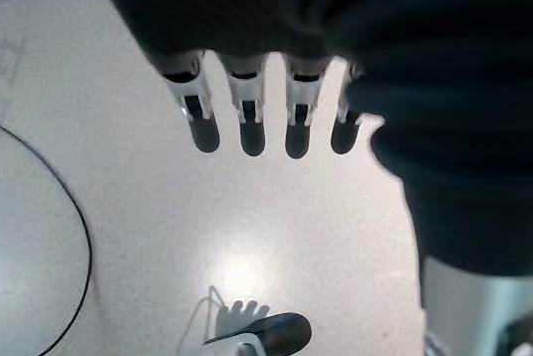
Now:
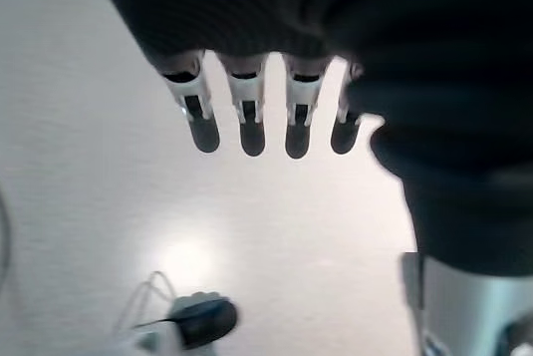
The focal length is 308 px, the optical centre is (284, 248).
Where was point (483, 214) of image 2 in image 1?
on the gripper
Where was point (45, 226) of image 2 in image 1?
[126, 244]
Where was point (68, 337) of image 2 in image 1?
[148, 350]
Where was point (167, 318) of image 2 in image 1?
[241, 331]
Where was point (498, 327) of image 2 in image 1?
on the gripper
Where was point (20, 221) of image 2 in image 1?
[105, 240]
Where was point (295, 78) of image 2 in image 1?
on the gripper
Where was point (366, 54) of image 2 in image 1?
on the gripper
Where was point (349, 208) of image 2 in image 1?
hidden
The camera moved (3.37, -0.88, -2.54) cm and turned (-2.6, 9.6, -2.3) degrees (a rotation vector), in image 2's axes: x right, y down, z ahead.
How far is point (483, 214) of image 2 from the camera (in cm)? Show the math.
Same point in image 1: it moves with the camera, so can't triangulate
Estimated depth ≈ 6.1 cm
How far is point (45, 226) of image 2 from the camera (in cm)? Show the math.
Same point in image 1: (126, 244)
Lens distortion: small
With the camera's turn undone = (126, 244) rotated by (2.6, -9.6, 2.3) degrees = (54, 221)
Parallax in x = 54 - 45 = 9 px, too small to triangulate
Estimated depth ≈ 52.5 cm
